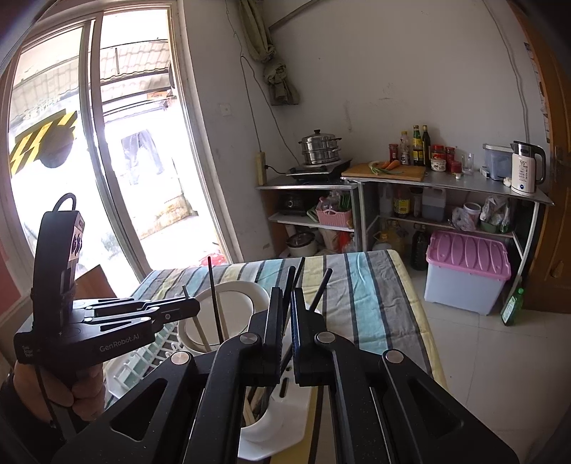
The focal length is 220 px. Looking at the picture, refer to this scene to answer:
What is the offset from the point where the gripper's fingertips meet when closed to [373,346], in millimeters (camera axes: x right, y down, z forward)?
(135, 126, 159)

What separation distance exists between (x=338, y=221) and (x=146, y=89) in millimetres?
3044

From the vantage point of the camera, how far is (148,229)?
273.7 centimetres

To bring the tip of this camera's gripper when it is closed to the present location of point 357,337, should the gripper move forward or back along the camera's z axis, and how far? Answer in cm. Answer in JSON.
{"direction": "forward", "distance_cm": 18.1}

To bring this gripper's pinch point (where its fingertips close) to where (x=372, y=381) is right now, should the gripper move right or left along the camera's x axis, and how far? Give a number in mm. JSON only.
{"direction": "right", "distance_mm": 31}

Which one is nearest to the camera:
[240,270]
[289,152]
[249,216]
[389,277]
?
[389,277]

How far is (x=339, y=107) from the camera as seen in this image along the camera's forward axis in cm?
135.2

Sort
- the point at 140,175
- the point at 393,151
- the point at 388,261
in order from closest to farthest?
the point at 388,261 → the point at 393,151 → the point at 140,175

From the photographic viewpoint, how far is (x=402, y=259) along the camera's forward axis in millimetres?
1428

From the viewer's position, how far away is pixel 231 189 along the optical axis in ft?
4.604

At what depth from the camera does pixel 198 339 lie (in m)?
0.280

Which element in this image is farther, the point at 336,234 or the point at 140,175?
the point at 140,175

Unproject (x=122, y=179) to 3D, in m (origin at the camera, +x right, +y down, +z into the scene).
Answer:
(-2.046, -0.764, 2.160)

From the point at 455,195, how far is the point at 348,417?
60.00 inches

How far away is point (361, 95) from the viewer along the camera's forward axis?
47.72 inches

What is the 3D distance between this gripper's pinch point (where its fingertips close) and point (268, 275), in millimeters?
388

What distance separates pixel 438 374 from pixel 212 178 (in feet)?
4.818

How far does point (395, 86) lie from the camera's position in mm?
1032

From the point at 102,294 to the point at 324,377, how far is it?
130.0 cm

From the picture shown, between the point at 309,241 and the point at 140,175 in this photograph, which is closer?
the point at 309,241

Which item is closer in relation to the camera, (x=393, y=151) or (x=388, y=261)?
(x=388, y=261)

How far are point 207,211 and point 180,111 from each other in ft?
2.465

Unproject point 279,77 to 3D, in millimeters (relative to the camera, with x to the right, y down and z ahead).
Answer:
(-37, -1255, 1364)

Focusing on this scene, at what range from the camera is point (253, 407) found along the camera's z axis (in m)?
0.194

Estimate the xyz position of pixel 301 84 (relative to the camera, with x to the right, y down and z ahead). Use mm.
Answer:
(136, -1216, 1405)

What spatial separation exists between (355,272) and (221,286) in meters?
0.278

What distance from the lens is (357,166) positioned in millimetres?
1239
